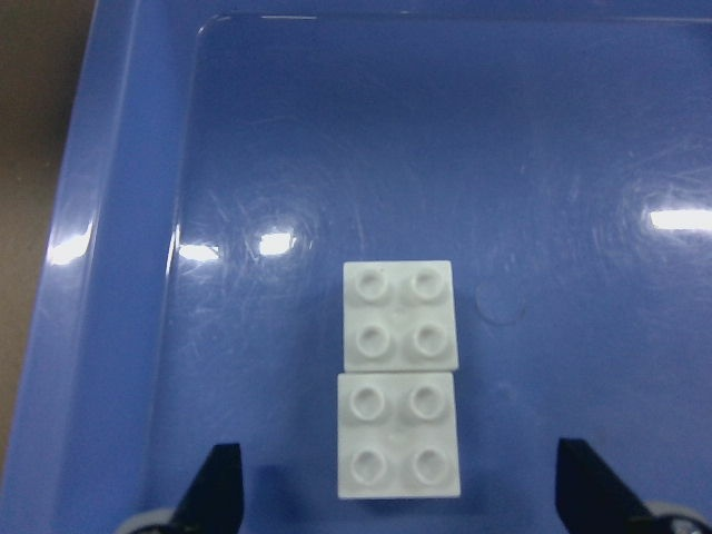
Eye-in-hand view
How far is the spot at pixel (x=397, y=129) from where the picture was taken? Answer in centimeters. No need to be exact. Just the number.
19
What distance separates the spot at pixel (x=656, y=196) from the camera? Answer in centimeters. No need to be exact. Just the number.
18
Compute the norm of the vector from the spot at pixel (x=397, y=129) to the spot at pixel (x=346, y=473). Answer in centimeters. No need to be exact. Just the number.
12
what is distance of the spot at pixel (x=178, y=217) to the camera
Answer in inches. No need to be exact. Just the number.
7
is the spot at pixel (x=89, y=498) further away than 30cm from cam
No
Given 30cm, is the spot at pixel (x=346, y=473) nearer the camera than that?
Yes
